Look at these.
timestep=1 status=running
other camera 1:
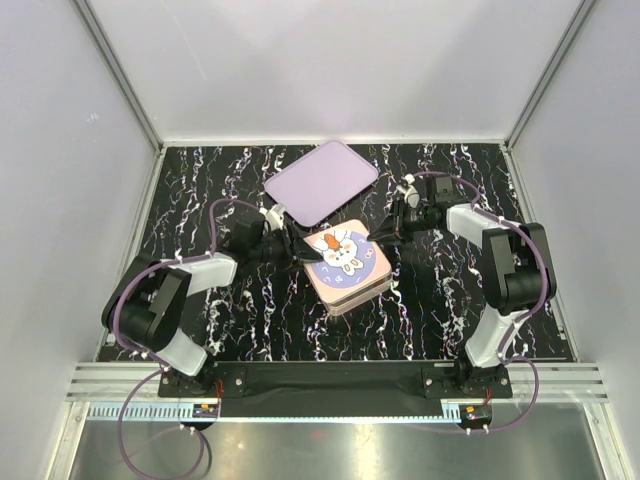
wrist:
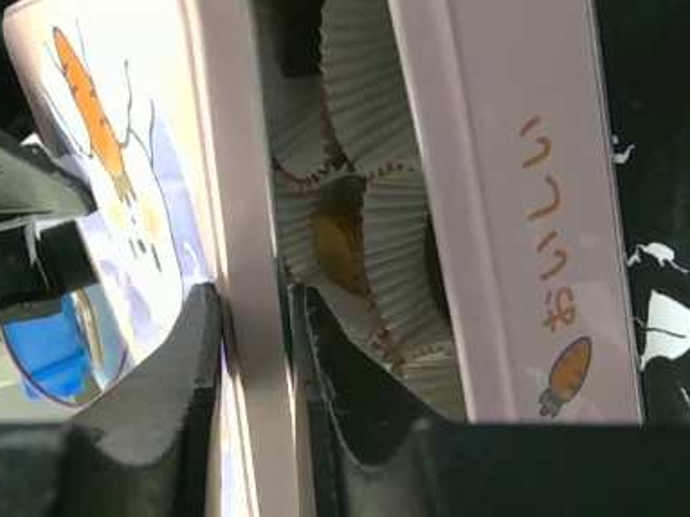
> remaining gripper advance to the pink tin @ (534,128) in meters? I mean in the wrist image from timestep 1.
0.032
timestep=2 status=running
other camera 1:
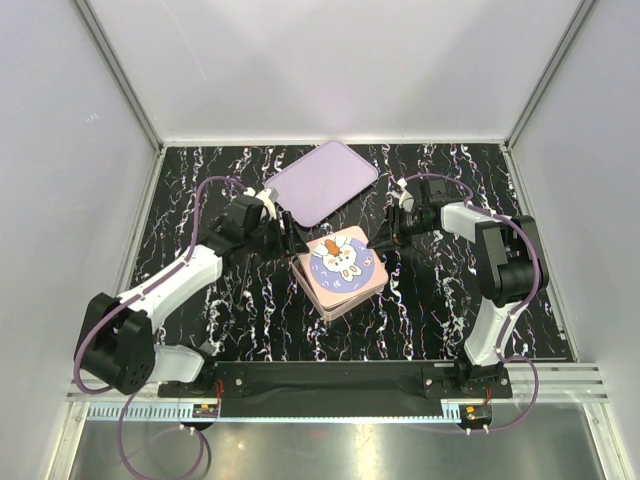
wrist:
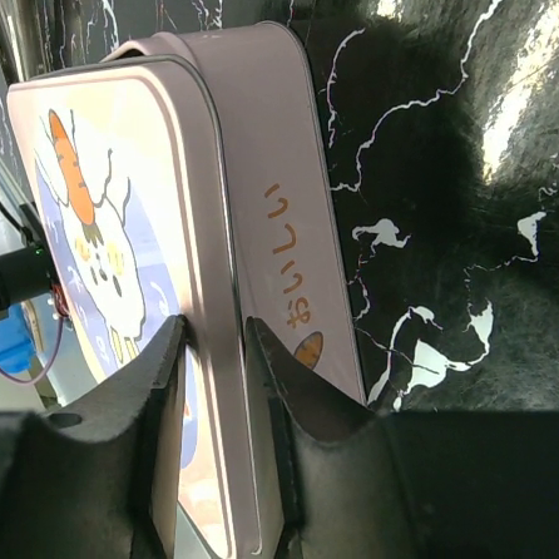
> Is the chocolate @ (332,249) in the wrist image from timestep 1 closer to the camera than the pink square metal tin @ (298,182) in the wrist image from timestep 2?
no
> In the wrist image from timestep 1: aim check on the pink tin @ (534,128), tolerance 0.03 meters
no
